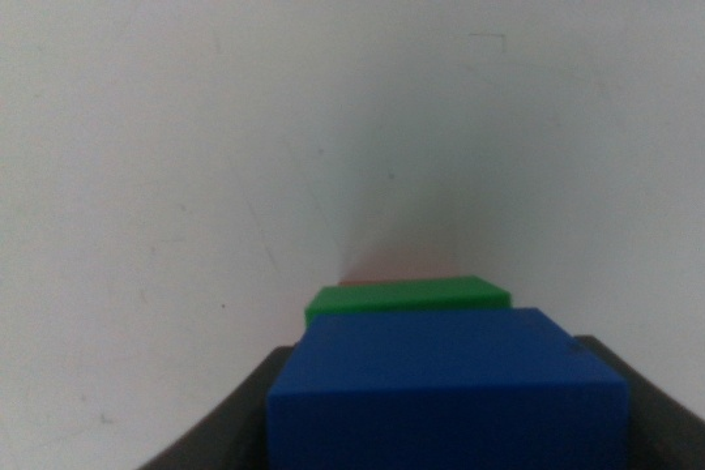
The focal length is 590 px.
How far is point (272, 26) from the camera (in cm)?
23.6
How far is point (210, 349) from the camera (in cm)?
23.7
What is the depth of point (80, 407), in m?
0.234
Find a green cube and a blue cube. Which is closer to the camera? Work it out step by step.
Green cube: at (407, 299), depth ≈ 21.5 cm
Blue cube: at (444, 391), depth ≈ 10.3 cm
Comparison: 10.3 < 21.5
Answer: blue cube
